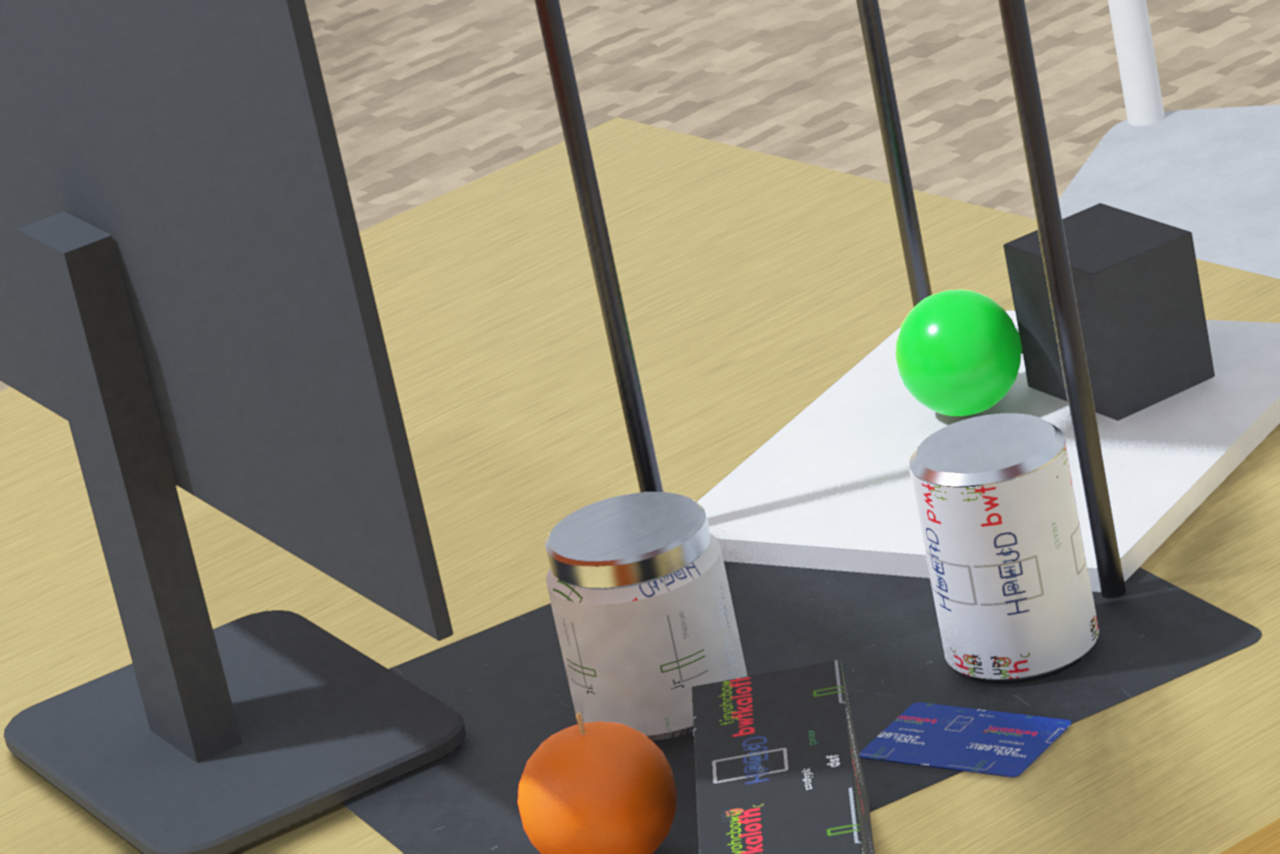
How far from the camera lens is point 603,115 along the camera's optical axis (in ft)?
17.143

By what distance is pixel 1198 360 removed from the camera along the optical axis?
95.13 inches

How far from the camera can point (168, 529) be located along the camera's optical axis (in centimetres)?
220.6

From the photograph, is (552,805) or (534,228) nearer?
(552,805)

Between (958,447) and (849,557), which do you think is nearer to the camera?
(958,447)

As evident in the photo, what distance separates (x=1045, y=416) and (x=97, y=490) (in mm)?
514

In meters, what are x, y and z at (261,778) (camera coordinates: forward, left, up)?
(2.217, 0.182, -0.169)

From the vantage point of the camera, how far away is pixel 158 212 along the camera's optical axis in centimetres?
209.2

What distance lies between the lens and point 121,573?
2.241 m

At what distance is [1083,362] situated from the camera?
219.2cm

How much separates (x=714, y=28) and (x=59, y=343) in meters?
3.289

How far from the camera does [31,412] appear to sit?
2756mm

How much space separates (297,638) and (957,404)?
0.366m

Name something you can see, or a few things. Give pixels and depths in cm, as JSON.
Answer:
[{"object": "monitor", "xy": [215, 390], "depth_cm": 211.3}, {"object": "ball", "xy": [958, 352], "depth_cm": 240.3}]

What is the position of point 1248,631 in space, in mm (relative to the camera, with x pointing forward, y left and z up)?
(2177, -287, -96)

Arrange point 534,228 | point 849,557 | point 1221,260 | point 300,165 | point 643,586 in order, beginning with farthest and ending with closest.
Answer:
point 1221,260, point 534,228, point 849,557, point 643,586, point 300,165

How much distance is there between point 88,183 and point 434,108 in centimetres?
321.8

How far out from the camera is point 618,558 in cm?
215.7
